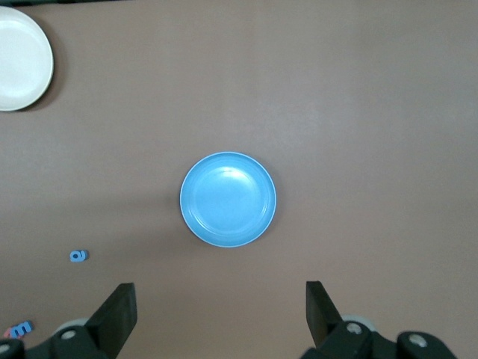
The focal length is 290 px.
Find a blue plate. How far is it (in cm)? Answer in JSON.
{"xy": [228, 200], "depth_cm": 60.8}
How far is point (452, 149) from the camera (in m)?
0.61
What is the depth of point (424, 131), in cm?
60.3
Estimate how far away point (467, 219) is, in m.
0.62
